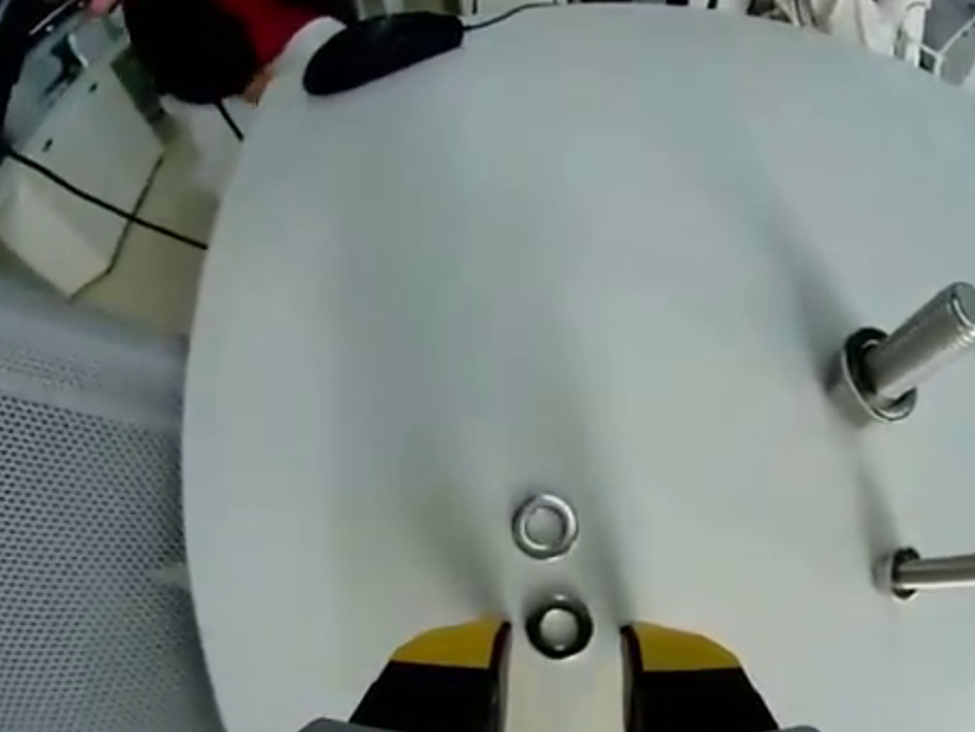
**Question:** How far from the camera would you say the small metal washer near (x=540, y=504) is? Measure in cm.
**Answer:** about 13.1 centimeters

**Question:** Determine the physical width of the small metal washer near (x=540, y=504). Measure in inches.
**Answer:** about 0.7 inches

